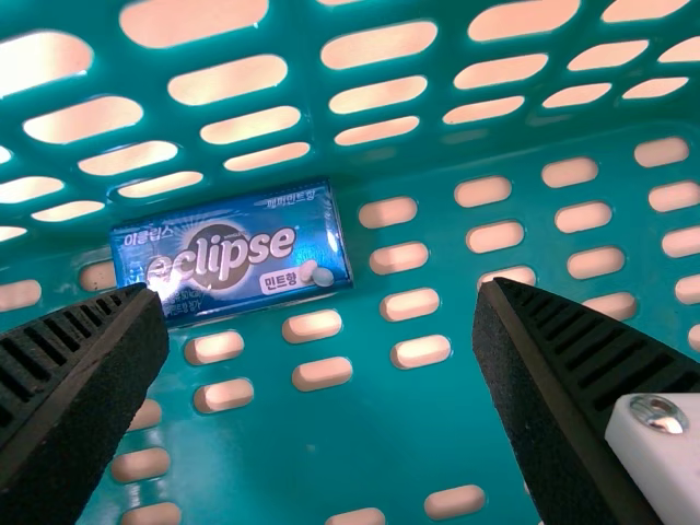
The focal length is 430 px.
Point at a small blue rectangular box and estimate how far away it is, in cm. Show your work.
Pixel: (264, 248)
Edges: (117, 280), (340, 233)
Apparent span = sqrt((340 - 117)^2 + (280 - 233)^2) = 228 px
Physical span: about 7.6 cm
Depth = focal length * physical span / apparent span = 430 * 7.6 / 228 = 14.3 cm
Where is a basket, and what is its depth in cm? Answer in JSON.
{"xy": [511, 139], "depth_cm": 15.5}
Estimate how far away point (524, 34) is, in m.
0.101
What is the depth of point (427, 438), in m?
0.156
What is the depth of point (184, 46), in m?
0.082
